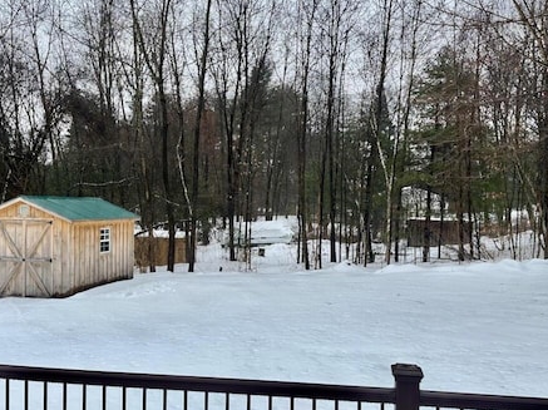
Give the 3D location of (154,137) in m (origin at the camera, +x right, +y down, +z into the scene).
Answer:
(-4.96, -2.81, 20.07)

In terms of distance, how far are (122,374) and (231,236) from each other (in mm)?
15743

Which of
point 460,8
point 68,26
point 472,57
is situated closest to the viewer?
point 460,8

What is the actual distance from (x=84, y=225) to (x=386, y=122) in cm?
1204

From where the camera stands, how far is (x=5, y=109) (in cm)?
1755

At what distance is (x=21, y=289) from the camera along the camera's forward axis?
402 inches

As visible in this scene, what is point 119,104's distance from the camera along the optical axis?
18.9m

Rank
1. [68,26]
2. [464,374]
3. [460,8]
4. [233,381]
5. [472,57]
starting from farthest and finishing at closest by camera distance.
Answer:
[68,26] → [472,57] → [460,8] → [464,374] → [233,381]

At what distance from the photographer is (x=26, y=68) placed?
17.6 metres

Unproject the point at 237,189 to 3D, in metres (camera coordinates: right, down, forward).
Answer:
(-1.49, -0.61, 19.71)

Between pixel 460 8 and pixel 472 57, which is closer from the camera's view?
pixel 460 8

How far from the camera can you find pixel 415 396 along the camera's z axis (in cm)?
205

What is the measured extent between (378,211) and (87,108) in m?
12.8

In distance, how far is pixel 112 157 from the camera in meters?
18.7

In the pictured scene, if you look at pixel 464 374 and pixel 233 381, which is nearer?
pixel 233 381

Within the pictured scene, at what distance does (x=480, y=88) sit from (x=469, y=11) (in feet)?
5.90

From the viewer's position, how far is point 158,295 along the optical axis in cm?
970

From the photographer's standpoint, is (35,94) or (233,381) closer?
(233,381)

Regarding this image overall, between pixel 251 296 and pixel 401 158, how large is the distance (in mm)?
9861

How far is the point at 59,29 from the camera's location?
17.8 m

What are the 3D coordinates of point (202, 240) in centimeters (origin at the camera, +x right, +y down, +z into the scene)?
(-333, 163, 2248)

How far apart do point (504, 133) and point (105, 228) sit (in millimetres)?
11144

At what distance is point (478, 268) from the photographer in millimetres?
12106
